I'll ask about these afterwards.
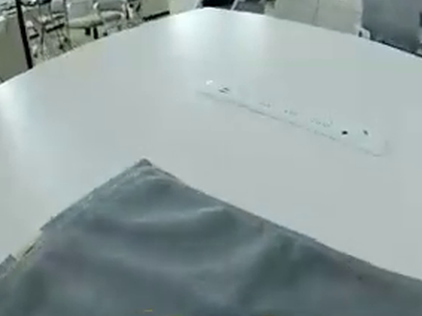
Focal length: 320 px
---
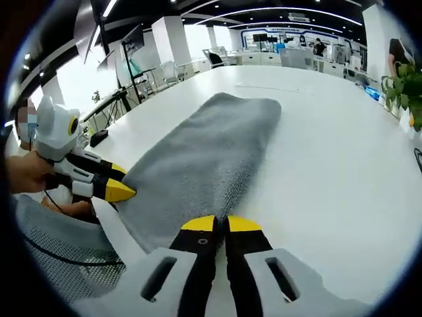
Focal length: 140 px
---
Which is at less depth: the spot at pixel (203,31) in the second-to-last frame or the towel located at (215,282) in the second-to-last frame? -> Should be the towel located at (215,282) in the second-to-last frame.
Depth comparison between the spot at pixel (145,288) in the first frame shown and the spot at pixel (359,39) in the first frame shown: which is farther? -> The spot at pixel (359,39) in the first frame shown, it's more distant.
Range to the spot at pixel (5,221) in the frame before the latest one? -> Estimated at 0.281 metres.
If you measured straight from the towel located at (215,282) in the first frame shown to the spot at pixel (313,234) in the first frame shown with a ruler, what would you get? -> About 0.101 metres.
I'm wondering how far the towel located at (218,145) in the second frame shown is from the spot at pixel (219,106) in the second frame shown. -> It's about 0.148 metres.
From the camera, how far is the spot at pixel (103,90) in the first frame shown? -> Around 0.523 metres.
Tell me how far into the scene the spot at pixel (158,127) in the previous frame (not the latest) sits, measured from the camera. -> 0.415 metres, roughly.
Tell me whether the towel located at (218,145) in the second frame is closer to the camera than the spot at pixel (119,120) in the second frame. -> Yes.
